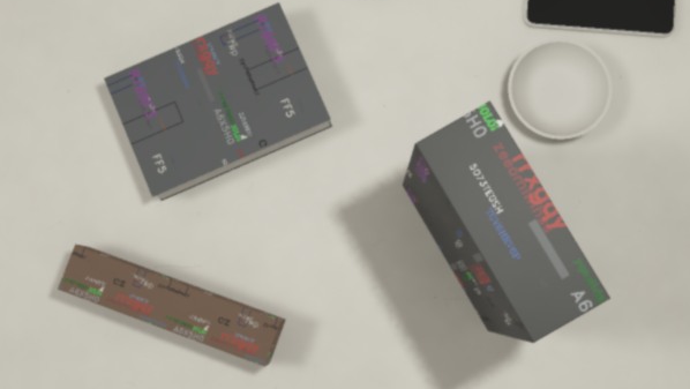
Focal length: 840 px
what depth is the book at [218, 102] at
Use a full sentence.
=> Measured from the camera, the book at [218, 102] is 78.3 cm away.
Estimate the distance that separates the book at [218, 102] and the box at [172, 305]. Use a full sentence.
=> The book at [218, 102] and the box at [172, 305] are 19.3 cm apart.
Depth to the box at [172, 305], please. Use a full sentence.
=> The box at [172, 305] lies at roughly 75.6 cm from the camera.
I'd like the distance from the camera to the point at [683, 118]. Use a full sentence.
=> The range from the camera to the point at [683, 118] is 80.4 cm.
